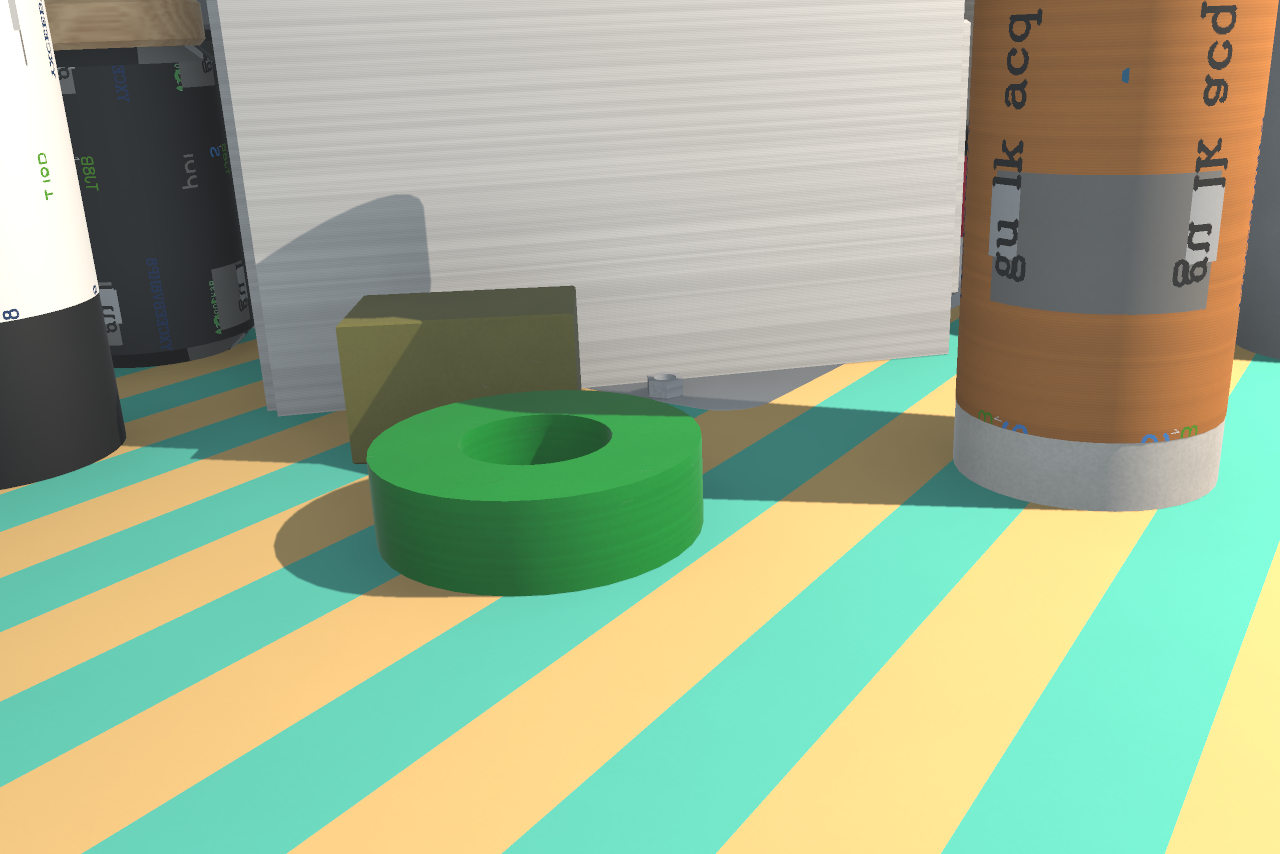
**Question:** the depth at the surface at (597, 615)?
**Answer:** 20.7 centimeters

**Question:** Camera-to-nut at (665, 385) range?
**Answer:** 32.6 centimeters

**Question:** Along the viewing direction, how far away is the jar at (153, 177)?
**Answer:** 36.5 centimeters

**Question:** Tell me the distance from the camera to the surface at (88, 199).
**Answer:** 36.2 centimeters

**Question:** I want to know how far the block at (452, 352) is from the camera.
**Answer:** 27.9 centimeters

